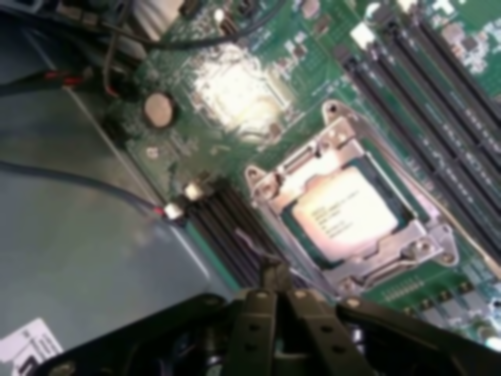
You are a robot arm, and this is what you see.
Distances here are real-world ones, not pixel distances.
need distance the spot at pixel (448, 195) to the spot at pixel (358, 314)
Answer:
8.0 centimetres
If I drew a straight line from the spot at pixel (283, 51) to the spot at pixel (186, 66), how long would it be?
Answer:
5.8 centimetres
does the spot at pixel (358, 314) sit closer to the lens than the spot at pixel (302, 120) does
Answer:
yes
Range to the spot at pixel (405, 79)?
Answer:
13.9 centimetres
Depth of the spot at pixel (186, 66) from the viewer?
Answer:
17.9 centimetres
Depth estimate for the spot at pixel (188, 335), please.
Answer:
9.6 centimetres
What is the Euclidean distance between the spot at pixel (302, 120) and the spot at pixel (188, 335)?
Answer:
11.6 centimetres
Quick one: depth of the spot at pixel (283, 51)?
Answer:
15.8 centimetres
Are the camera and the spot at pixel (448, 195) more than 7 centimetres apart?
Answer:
yes
